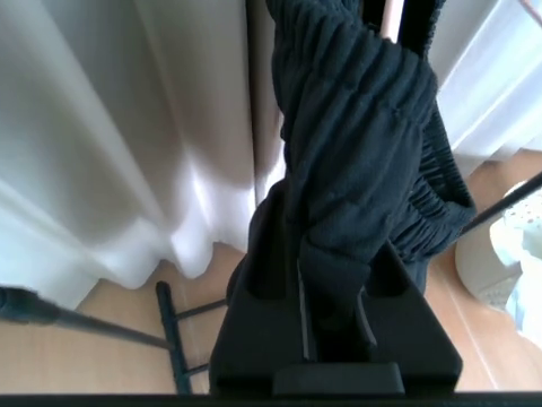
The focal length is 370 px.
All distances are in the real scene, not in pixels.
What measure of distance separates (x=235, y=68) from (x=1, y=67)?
0.856 feet

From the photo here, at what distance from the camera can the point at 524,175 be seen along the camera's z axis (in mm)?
1347

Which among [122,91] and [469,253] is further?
[469,253]

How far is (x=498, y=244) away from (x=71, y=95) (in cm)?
105.1

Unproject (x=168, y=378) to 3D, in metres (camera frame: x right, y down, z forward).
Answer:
(-0.300, 0.514, 1.083)

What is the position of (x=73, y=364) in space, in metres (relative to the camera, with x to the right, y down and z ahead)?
(-0.586, 0.480, 1.103)

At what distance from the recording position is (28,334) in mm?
1141

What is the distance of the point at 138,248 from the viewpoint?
0.915 meters

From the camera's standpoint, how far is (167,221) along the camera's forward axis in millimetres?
791

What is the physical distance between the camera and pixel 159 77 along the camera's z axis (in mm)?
504

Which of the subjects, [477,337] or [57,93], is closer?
[57,93]

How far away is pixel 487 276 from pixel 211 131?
0.904 m

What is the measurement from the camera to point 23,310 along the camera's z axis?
1.185ft

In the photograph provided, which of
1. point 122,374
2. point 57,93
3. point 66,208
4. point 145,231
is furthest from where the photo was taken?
point 122,374

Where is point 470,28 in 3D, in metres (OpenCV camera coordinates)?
(0.326, -0.286, 0.583)

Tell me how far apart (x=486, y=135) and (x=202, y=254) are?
929 millimetres

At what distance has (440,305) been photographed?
1186 mm

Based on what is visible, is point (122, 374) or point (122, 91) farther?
point (122, 374)

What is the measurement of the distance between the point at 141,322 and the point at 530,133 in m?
1.430

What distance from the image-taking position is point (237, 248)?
4.046 feet

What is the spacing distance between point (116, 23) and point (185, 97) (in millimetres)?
153

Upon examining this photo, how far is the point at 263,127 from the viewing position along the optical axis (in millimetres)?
623

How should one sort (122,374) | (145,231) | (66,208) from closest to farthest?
(66,208) → (145,231) → (122,374)
